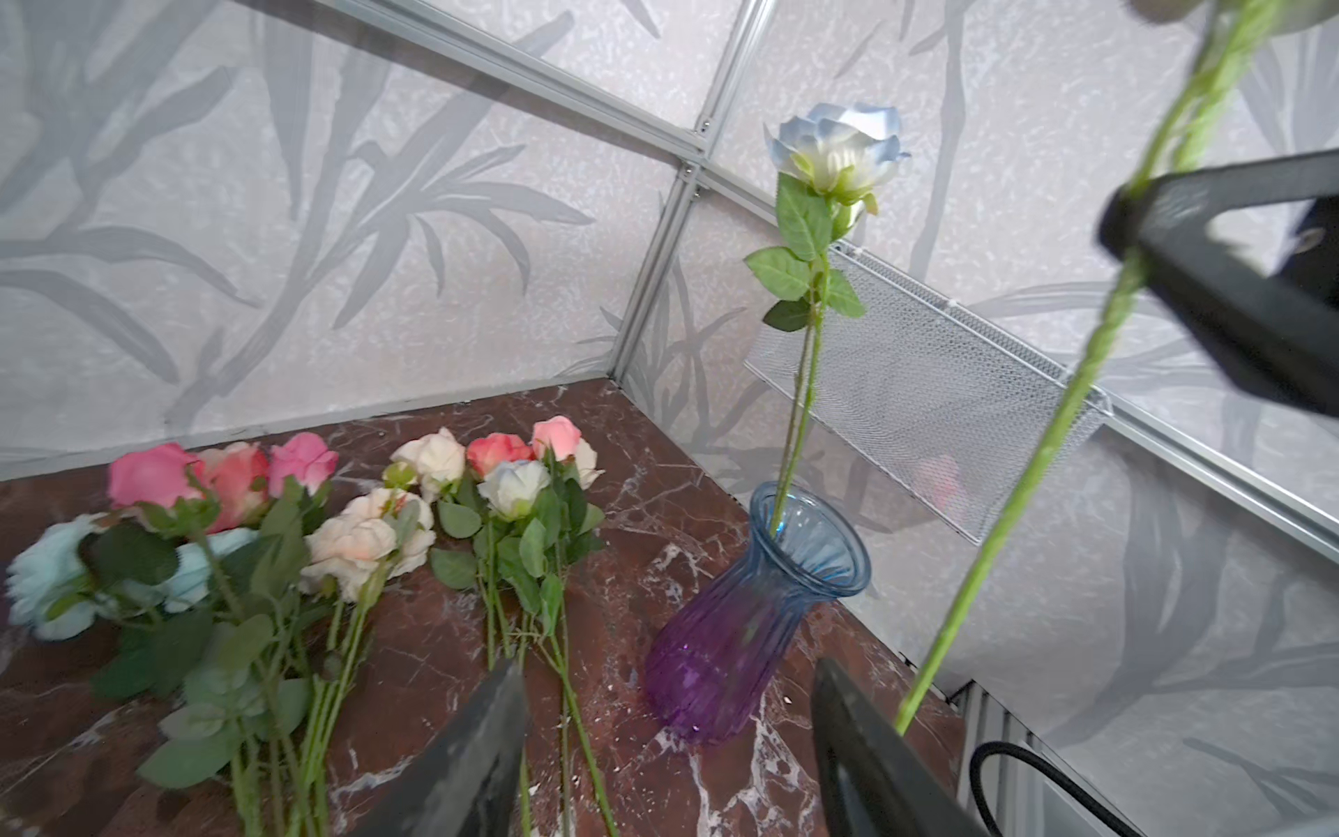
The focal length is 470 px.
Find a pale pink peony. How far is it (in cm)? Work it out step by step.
Location: (304, 460)
Opposite edges: (300, 433), (304, 486)
Span in the image = √((304 − 300)² + (486 − 433)²) = 53 px
True span ≈ 4.6 cm
Depth = focal length × true span / span in the image = 470 × 4.6 / 53 = 40.8 cm
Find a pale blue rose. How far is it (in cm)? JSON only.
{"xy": [183, 588], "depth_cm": 31.4}
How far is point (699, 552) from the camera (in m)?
0.618
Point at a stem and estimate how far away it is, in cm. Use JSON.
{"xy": [1215, 77], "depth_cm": 11.6}
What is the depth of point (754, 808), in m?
0.404
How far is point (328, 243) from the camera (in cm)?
46.8
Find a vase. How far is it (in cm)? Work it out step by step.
Location: (718, 649)
Opposite edges: (678, 734), (831, 507)
Span in the image = √((831 − 678)² + (734 − 507)²) = 274 px
True span ≈ 23.4 cm
Depth = focal length × true span / span in the image = 470 × 23.4 / 274 = 40.1 cm
